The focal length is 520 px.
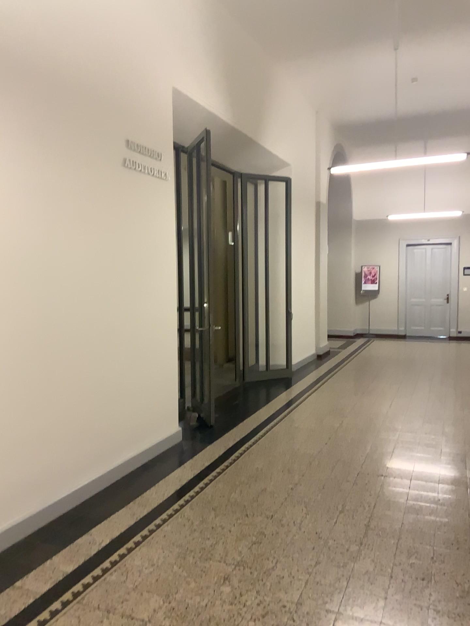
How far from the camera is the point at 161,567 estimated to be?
2.87 m

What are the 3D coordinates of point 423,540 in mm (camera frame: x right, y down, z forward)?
(1144, 1416, 3146)

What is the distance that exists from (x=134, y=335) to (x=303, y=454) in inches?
71.6

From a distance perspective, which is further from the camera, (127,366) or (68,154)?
(127,366)

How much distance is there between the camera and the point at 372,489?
389 centimetres

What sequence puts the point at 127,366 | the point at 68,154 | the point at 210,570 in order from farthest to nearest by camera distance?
the point at 127,366 → the point at 68,154 → the point at 210,570

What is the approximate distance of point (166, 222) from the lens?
15.8 feet

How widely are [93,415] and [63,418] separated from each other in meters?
0.33

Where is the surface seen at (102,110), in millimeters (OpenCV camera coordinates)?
(-992, -1484, 3939)

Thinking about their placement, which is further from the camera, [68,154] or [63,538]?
[68,154]

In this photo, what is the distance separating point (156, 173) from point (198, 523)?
9.63 feet

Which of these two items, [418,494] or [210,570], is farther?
[418,494]

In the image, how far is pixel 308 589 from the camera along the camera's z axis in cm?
267

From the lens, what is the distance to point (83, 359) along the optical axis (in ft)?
12.4

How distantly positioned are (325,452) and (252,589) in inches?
83.5

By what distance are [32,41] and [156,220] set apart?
1.76 metres

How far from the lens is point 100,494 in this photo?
3.91 m

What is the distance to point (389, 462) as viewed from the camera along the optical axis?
441 cm

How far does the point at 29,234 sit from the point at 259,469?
8.38ft

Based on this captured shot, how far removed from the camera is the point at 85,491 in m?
3.83

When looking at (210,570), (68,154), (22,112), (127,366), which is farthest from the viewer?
(127,366)

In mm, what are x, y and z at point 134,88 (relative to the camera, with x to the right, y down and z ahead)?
(-829, -1822, 4348)

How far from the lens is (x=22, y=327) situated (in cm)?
320
